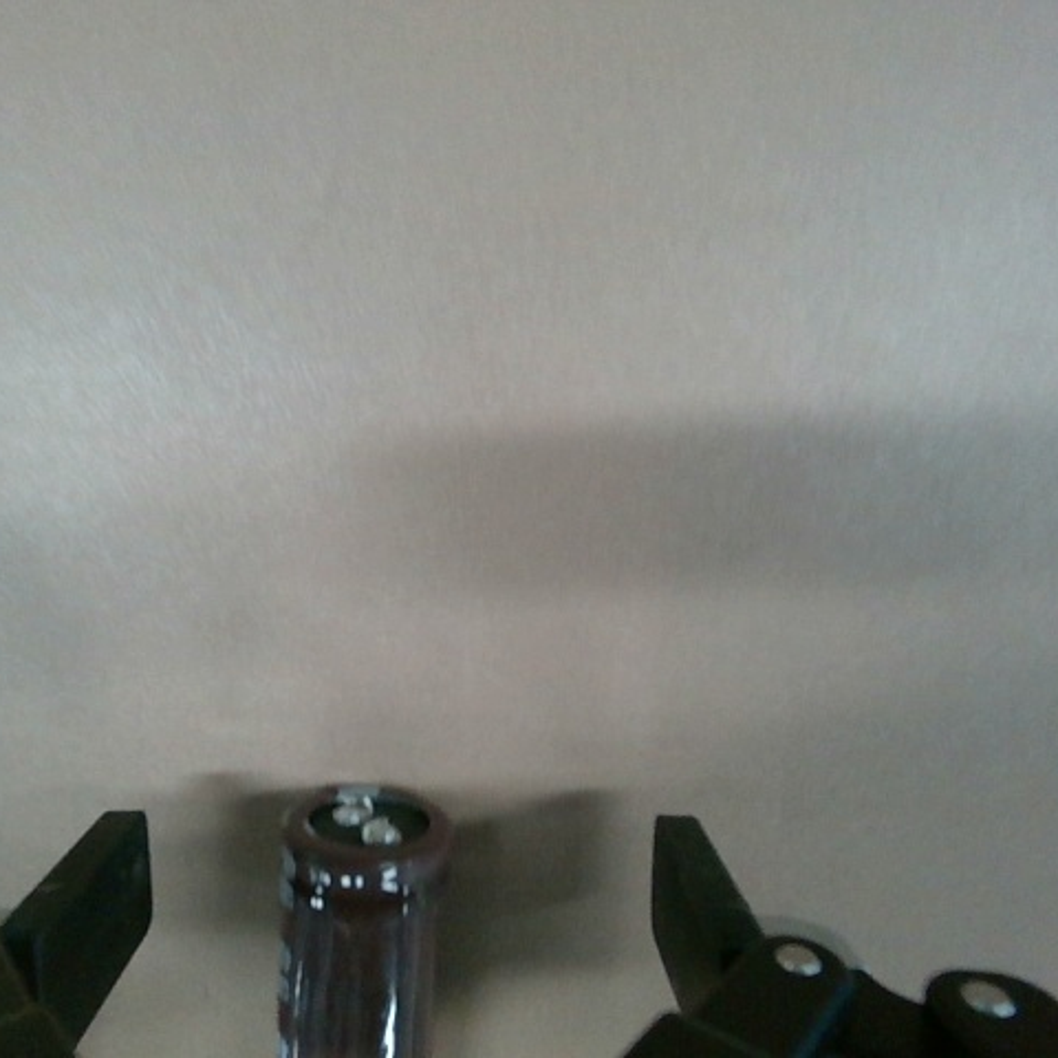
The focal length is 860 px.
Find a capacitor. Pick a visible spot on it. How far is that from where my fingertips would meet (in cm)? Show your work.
Where the fingertips would meet: pixel (401, 861), depth ≈ 16.4 cm
Capacitor: pixel (362, 847), depth ≈ 14.3 cm
Forward = object depth - fingertip depth = 14.3 - 16.4 = -2.1 cm
Right of the fingertips ≈ -0.5 cm
Down from the fingertips ≈ -1.0 cm
Distance = √(forward² + right² + down²) = √((-2.1)² + (-0.5)² + (-1.0)²) = 2.4 cm
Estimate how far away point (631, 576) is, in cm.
15.7
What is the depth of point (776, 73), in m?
0.146
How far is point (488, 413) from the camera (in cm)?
15.4
